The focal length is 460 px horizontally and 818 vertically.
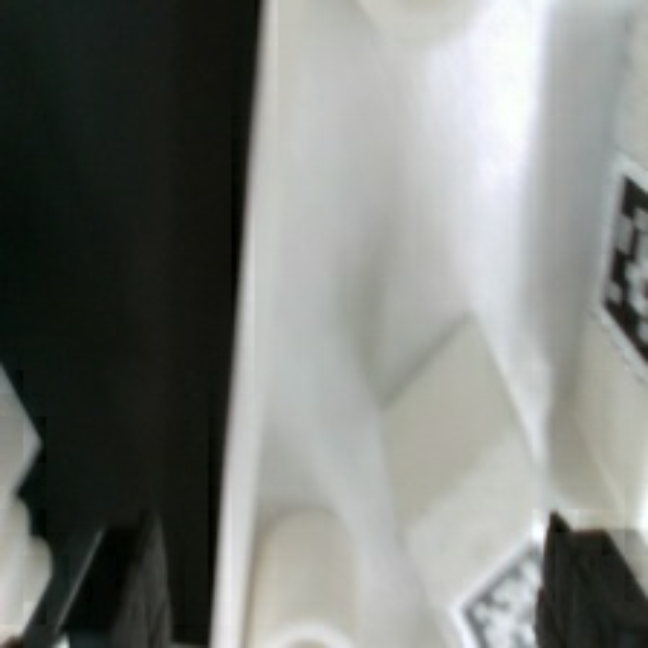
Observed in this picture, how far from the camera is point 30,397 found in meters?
0.13

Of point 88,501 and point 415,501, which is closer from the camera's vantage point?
point 415,501

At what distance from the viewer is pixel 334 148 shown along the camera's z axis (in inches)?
4.45

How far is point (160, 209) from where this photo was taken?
11.7 centimetres

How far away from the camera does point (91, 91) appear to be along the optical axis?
0.11 metres

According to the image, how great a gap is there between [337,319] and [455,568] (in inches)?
1.81

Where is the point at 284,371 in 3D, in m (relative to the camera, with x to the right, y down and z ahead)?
(-0.012, 0.008, 0.128)

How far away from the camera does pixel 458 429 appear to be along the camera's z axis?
11.0 cm

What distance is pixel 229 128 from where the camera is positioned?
4.45 inches

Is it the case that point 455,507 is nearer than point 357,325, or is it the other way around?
point 455,507

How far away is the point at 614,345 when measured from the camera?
4.77 inches

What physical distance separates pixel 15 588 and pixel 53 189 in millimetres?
62

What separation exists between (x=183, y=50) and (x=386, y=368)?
0.229 ft

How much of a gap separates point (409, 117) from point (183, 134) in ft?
0.18

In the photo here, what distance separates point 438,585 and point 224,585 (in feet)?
0.18

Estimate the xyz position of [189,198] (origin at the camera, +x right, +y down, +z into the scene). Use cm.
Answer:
(-3.6, -1.7, 11.7)

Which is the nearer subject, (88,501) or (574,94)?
(574,94)

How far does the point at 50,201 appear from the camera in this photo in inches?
4.56

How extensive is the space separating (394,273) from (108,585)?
79mm

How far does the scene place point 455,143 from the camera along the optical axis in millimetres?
114

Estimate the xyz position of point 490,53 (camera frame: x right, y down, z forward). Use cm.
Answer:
(3.9, -3.6, 10.9)
